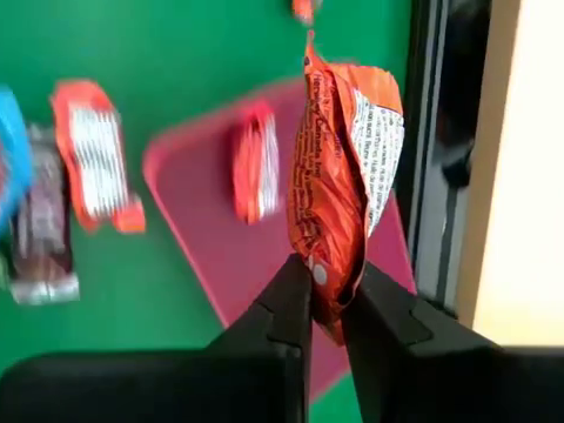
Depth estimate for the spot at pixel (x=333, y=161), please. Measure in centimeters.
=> Estimated at 8 cm.
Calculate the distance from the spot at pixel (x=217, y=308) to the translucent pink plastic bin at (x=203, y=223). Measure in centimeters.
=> That's roughly 6 cm.
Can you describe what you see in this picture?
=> My dark gripper is holding a crumpled orange-red wrapper with printed text above a pink tray on a green surface, with other small wrapped items lying around.
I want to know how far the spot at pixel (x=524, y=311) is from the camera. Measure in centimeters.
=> It's about 47 cm away.
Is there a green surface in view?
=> Yes, there is a green surface in view.
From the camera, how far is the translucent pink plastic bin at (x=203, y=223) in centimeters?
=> The depth is 25 cm.
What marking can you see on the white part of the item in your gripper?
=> It has lines of small dark printed text.
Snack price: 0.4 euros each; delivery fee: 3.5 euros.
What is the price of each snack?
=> 0.4 euros
